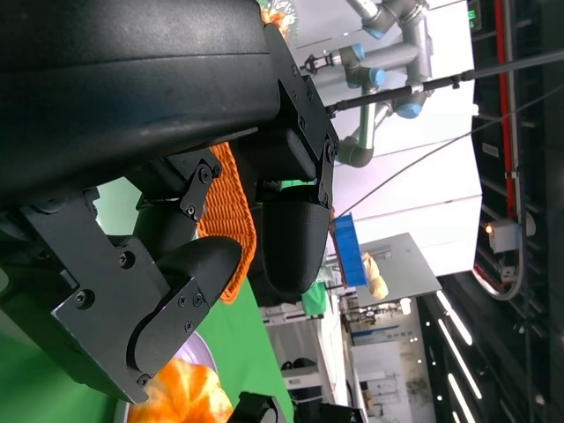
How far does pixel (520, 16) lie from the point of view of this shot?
303 centimetres
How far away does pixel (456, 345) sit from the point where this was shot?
528 centimetres
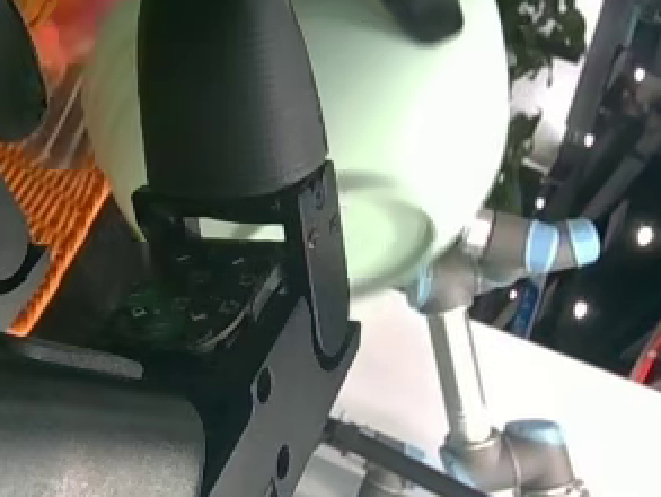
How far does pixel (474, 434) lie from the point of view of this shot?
175 centimetres
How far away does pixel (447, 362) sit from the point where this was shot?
177 centimetres
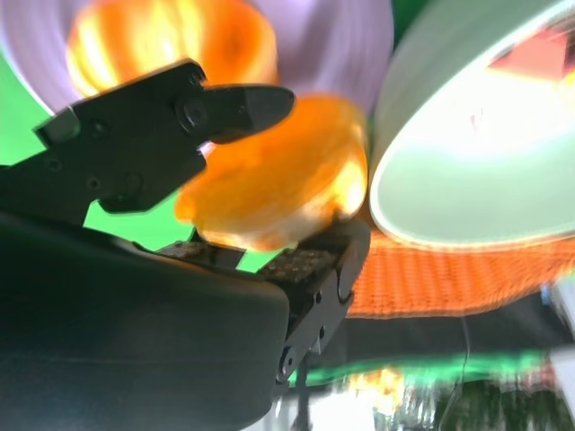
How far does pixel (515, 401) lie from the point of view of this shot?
340 centimetres
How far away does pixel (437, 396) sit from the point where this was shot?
97 centimetres
